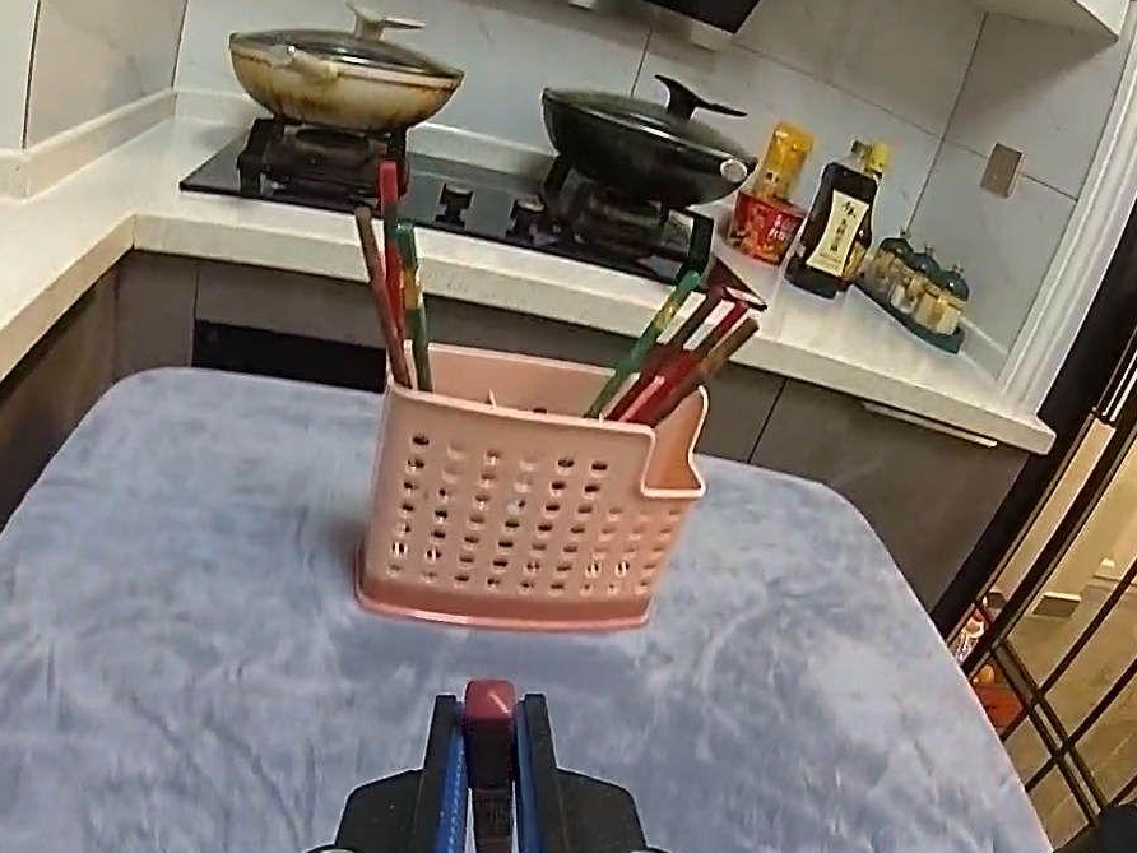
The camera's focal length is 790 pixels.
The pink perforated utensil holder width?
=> 179 mm
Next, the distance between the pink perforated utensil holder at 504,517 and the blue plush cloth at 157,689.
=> 205 mm
